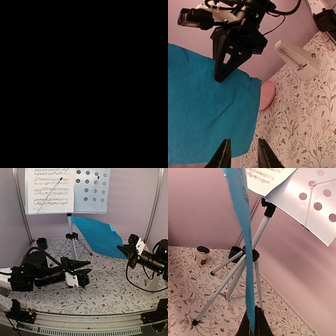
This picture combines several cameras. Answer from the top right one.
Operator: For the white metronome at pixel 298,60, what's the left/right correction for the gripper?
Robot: Right 21 cm
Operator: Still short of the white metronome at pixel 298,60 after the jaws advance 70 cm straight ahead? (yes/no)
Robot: No
